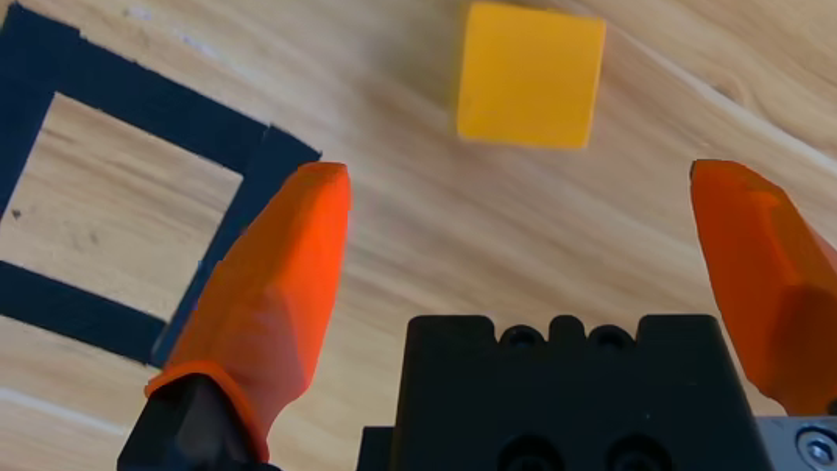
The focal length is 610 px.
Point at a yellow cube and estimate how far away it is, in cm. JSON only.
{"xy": [530, 58], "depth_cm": 17.1}
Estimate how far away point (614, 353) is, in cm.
7.7
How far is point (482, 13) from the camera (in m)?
0.166
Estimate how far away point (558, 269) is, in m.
0.234
